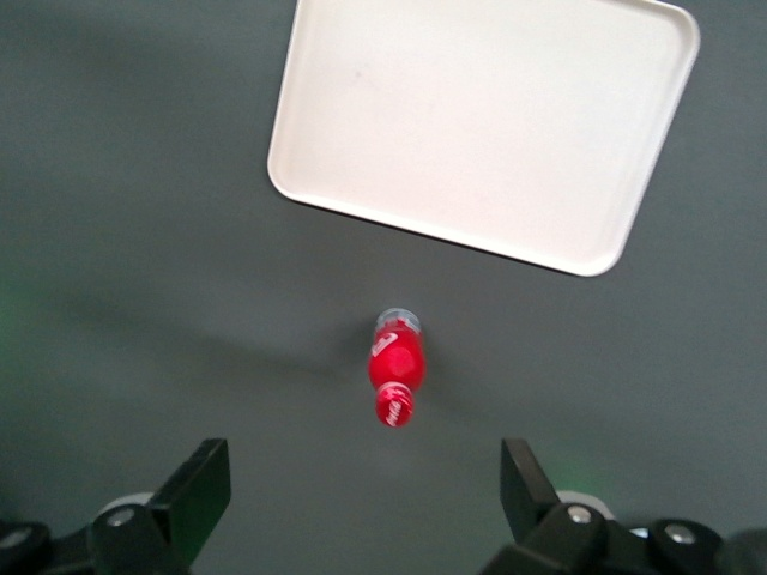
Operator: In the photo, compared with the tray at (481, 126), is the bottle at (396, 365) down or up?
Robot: Down
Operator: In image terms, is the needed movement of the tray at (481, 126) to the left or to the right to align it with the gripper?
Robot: Left
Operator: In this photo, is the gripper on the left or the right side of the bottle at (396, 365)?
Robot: Left
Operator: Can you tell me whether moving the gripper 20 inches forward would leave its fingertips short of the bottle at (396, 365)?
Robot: No
